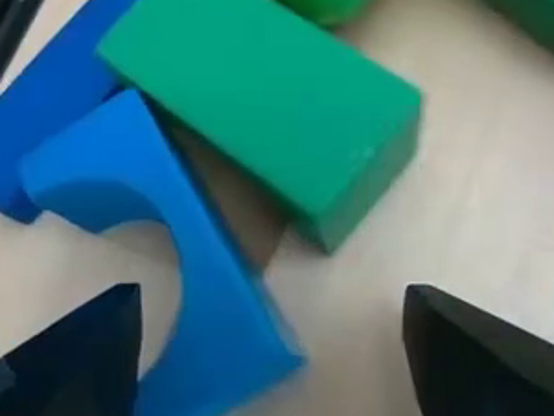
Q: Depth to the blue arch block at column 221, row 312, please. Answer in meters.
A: 0.100 metres.
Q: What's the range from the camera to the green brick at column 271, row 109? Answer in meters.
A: 0.106 metres.
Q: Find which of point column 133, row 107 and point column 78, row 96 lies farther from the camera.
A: Point column 78, row 96.
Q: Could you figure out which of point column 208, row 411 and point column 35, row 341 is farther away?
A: Point column 208, row 411.
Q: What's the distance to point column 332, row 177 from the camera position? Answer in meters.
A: 0.101 metres.
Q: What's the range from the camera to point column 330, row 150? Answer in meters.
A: 0.102 metres.
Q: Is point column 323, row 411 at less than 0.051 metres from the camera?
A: No.
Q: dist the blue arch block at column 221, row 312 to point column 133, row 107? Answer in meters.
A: 0.042 metres.
